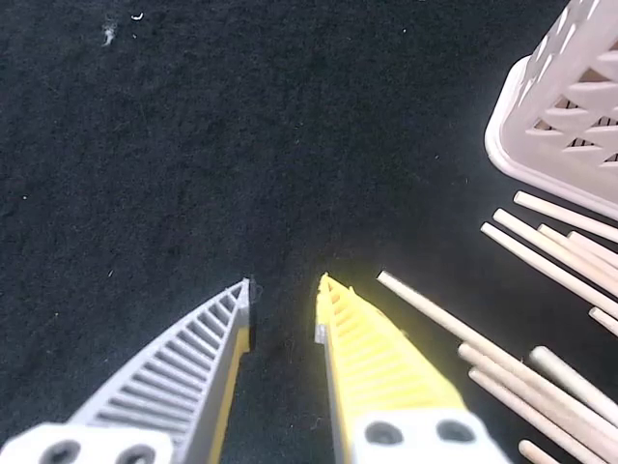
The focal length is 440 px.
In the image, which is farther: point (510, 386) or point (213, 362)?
point (510, 386)

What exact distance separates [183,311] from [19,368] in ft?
0.23

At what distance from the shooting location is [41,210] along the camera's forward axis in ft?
0.66

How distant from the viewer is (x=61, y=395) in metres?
0.18

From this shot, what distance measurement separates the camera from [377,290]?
189 millimetres

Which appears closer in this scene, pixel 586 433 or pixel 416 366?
pixel 416 366

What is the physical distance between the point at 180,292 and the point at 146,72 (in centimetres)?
11.4

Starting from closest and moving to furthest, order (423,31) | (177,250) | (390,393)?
1. (390,393)
2. (177,250)
3. (423,31)

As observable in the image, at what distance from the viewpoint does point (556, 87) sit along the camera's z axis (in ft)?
0.49

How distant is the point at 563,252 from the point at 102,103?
0.23 m

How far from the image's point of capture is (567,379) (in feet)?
0.57

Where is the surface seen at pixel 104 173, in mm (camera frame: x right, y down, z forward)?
(-91, -25, 207)

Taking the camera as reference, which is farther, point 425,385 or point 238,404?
point 238,404

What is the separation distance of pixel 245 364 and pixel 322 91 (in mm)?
135

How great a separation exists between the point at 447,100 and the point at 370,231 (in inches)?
3.15

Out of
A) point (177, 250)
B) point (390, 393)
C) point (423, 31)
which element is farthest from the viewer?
point (423, 31)

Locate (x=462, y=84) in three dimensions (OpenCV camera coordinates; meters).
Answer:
(0.083, -0.071, 0.222)

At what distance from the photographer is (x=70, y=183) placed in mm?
206

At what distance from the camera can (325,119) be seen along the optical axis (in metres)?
0.21

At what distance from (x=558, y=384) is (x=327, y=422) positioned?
0.308 ft

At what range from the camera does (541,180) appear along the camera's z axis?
196mm

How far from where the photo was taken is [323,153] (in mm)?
210

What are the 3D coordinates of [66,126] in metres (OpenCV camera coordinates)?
(-0.113, -0.049, 0.215)
